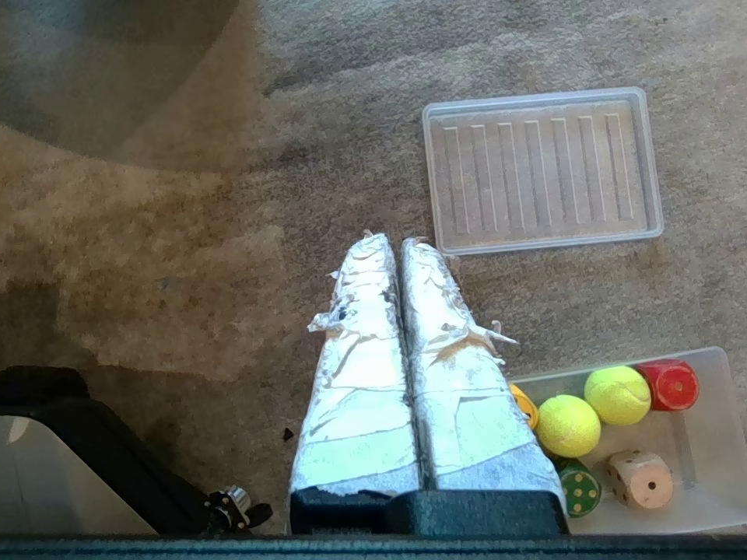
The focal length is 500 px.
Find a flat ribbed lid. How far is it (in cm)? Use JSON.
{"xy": [544, 171], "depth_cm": 60.6}
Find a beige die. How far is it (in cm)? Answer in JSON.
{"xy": [639, 478], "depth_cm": 52.9}
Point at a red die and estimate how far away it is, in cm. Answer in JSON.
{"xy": [669, 386], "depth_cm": 53.8}
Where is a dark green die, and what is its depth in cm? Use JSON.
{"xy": [579, 491], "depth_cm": 52.4}
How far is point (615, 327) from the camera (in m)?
0.59
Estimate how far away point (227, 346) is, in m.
0.59
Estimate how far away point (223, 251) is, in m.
0.60
